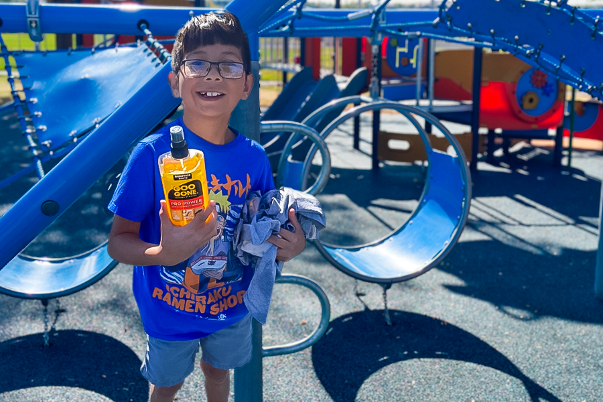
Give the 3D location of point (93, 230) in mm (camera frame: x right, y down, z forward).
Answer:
(-1729, 248, 4793)

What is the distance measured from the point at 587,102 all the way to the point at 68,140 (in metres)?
7.01

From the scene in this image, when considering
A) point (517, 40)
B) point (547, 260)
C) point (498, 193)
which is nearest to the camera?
point (517, 40)

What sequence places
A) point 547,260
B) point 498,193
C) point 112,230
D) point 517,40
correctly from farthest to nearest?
point 498,193, point 547,260, point 517,40, point 112,230

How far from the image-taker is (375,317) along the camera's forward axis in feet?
10.8

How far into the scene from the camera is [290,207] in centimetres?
155

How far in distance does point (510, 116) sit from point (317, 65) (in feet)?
13.6

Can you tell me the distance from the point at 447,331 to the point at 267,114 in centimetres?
440

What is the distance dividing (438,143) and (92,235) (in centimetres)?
385

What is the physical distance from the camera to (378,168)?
7.09 metres

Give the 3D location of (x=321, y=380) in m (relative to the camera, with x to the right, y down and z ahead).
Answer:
(0.09, 0.83, 2.67)

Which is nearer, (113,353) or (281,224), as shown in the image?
(281,224)

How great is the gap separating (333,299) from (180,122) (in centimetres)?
221

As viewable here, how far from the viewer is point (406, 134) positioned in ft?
21.8

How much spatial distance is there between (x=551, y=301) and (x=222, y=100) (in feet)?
9.19

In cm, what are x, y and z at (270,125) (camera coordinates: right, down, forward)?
(-12, -28, 216)

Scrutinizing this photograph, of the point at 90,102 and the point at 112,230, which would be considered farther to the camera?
the point at 90,102

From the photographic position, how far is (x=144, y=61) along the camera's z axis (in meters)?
2.74

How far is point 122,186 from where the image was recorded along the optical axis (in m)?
1.45

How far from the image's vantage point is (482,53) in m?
6.26

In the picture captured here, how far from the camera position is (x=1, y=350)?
9.46ft

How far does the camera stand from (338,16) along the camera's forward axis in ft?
12.1

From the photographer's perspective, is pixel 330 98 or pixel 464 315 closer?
pixel 464 315
